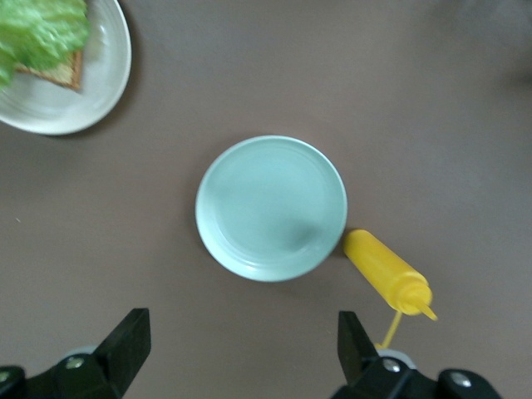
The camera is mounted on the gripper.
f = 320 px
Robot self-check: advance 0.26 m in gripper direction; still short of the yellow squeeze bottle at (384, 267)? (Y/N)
N.

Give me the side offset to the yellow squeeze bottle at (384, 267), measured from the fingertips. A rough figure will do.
About 0.15 m to the right, I think.

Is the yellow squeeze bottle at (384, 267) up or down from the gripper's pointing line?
Move the gripper down.

